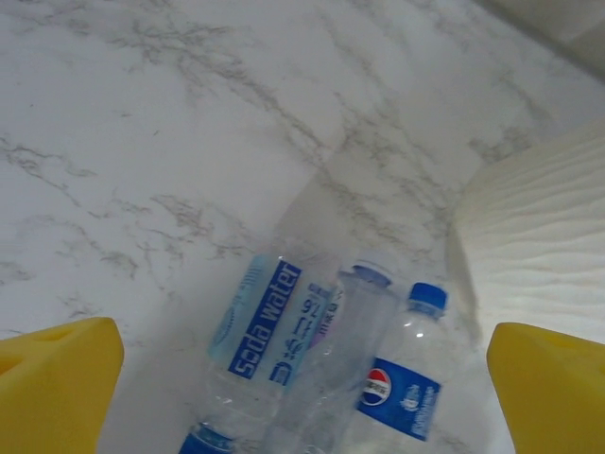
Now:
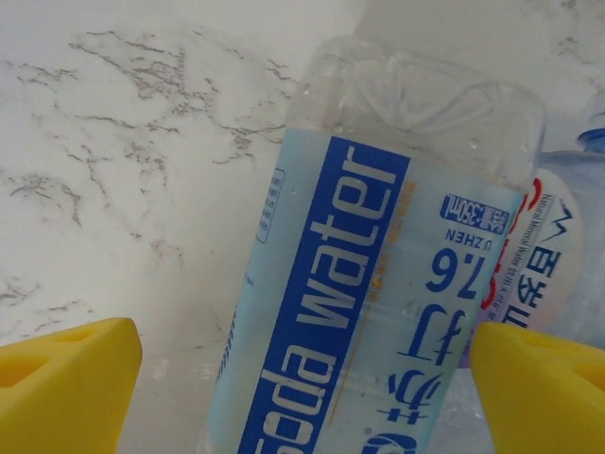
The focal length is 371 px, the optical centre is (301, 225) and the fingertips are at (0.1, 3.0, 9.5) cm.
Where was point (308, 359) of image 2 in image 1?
[261, 330]
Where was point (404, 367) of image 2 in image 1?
[291, 337]
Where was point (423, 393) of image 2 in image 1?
[297, 348]
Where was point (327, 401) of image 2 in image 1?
[265, 346]
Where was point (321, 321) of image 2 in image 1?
[268, 317]
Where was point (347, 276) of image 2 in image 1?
[278, 303]
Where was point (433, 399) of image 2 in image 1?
[300, 351]
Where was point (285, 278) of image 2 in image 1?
[259, 301]
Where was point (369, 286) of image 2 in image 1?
[285, 307]
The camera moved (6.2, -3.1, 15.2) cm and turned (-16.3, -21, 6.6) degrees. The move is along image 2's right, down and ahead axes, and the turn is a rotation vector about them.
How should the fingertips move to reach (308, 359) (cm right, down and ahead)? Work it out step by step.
In image 1: (261, 330)
Lens distortion: small
With the camera's turn undone = (261, 330) rotated by (16.3, 21, -6.6) degrees = (405, 218)
Shift in y = 218 - 359 = -141 px
Pixels from centre = 218 - 225 = -7 px
Depth = (focal length · move down - pixels from centre · move ahead) / shift = (371 · (-3.1) - (-7) · 15.2) / (-141) = (-1150.1 - (-106.4)) / (-141) = -1043.7 / (-141) = 7.4 cm
Right of the camera = (x - centre x) · depth / focal length = (308 - 301) · 7.4 / 371 = 0.1 cm
Down from the camera = (y - centre y) · depth / focal length = (359 - 225) · 7.4 / 371 = 2.7 cm
From the fingertips = (right, down, depth) - fingertips = (0.1, 2.7, 7.4) - (0.1, 3.0, 9.5) = (0.0, -0.3, -2.1) cm
Would the fingertips close on that exact spot? maybe
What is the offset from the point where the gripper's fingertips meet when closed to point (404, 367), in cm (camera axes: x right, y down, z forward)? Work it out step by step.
In image 1: (291, 337)
Lens distortion: small
With the camera's turn undone = (291, 337) rotated by (16.3, 21, -6.6) degrees = (437, 223)
Shift in y = 223 - 367 = -144 px
Pixels from centre = 223 - 225 = -2 px
Depth = (focal length · move down - pixels from centre · move ahead) / shift = (371 · (-3.1) - (-2) · 15.2) / (-144) = (-1150.1 - (-30.4)) / (-144) = -1119.7 / (-144) = 7.8 cm
Right of the camera = (x - centre x) · depth / focal length = (404 - 301) · 7.8 / 371 = 2.2 cm
Down from the camera = (y - centre y) · depth / focal length = (367 - 225) · 7.8 / 371 = 3.0 cm
From the fingertips = (right, down, depth) - fingertips = (2.2, 3.0, 7.8) - (0.1, 3.0, 9.5) = (2.1, 0.0, -1.7) cm
Would the fingertips close on that exact spot? maybe
